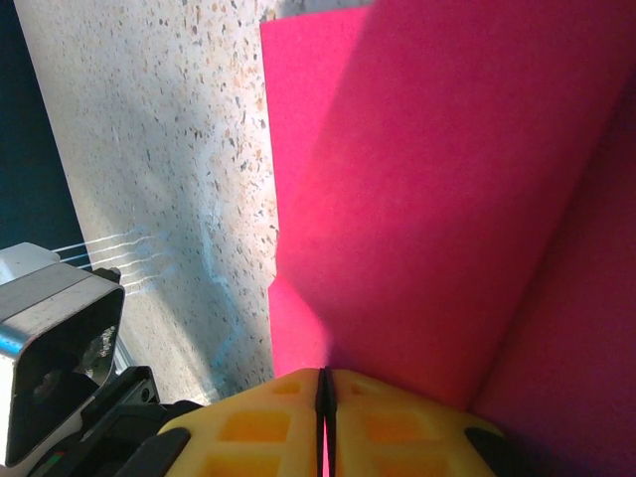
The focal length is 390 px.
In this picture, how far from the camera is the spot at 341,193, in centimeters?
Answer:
7.4 centimeters.
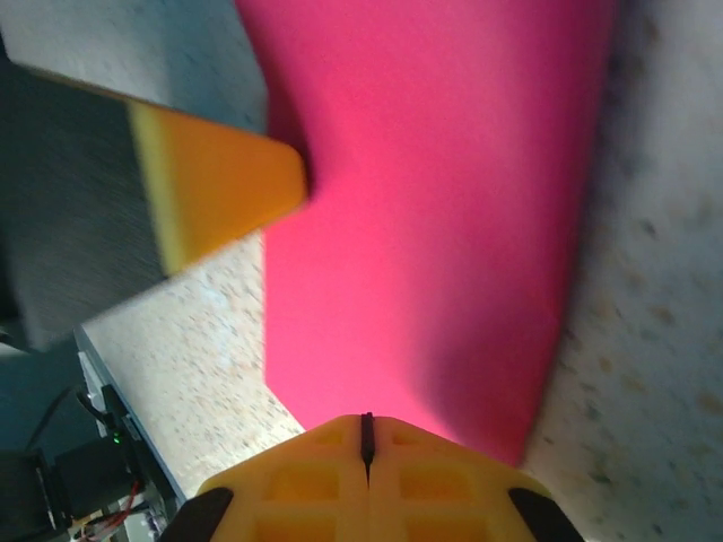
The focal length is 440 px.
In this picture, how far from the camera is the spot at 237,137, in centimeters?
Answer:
9.7 centimeters.
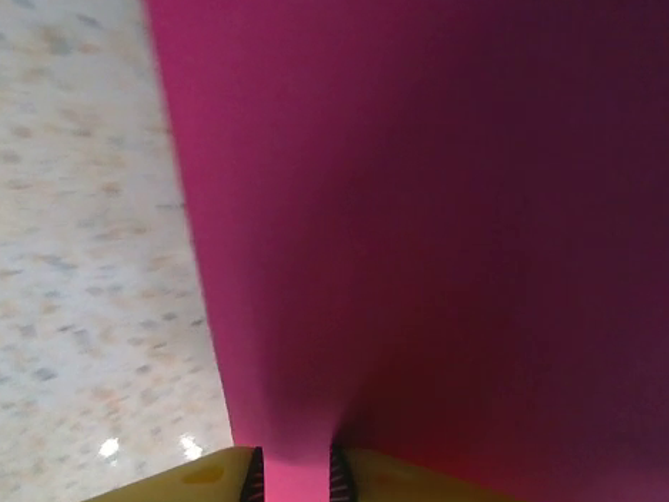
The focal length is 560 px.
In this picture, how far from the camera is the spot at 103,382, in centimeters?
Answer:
12.0 centimeters.
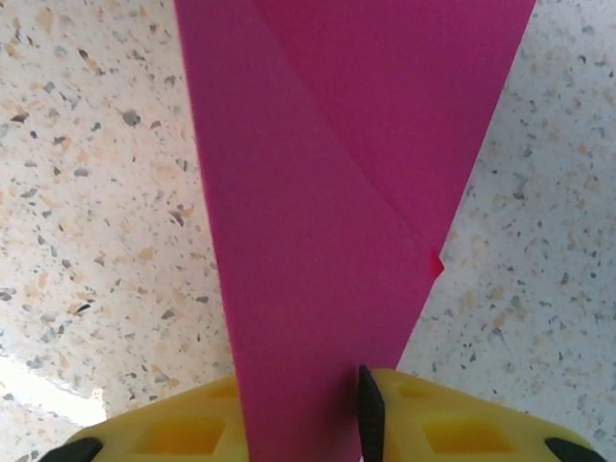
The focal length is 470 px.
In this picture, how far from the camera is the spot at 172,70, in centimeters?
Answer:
10.5 centimeters.
